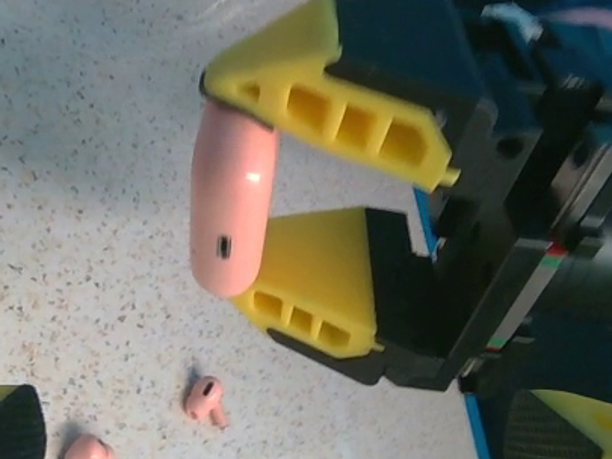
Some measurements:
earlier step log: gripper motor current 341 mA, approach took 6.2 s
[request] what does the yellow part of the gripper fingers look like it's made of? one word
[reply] plastic
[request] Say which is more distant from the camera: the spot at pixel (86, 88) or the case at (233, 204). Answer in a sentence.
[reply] That would be the spot at pixel (86, 88).
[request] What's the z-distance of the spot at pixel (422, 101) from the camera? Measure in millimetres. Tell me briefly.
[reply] Roughly 128 mm from the viewpoint.
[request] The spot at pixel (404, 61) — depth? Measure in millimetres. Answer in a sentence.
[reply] I'd say 130 mm.
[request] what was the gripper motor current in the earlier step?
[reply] The gripper motor current was 341 mA.
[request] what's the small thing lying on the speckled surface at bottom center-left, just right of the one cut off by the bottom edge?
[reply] a pink wireless earbud
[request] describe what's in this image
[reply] A gripper with yellow and black fingers holds a glossy pink rounded case over a speckled white surface, with a pink earbud and another pink item lying below.
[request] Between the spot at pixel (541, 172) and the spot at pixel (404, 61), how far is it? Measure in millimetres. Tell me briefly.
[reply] About 54 mm, straight-line.
